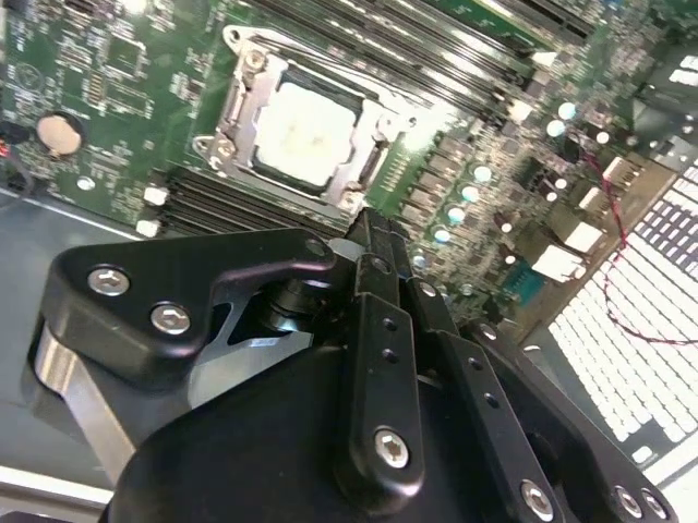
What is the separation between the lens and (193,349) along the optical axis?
6.7 cm

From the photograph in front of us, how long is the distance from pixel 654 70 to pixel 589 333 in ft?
0.43

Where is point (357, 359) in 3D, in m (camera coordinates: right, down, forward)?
(0.002, 0.018, 0.078)

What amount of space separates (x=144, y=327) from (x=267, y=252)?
38 mm

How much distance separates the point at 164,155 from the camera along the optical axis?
22.6 cm

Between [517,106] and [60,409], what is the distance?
203mm

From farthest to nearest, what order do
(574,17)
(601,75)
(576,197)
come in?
(576,197) → (601,75) → (574,17)

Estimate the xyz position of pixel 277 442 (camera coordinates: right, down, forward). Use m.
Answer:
(-0.010, 0.027, 0.063)

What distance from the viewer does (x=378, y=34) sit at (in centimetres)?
19.6

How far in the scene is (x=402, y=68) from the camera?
0.20 metres

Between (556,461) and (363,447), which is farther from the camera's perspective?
(556,461)

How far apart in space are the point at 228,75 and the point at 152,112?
4.4 centimetres

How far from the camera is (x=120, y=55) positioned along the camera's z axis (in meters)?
0.20

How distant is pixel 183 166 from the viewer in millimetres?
229

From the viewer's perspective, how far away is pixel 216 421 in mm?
62

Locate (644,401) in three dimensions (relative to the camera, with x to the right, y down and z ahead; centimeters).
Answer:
(12.2, 5.9, 17.6)

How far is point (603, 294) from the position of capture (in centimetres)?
21.5

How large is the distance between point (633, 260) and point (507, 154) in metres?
0.08

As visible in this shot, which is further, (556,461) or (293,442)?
(556,461)

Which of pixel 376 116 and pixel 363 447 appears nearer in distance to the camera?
pixel 363 447

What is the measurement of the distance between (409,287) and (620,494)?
66 millimetres

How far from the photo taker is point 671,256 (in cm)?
18.8

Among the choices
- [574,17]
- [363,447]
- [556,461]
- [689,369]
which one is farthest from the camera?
[574,17]
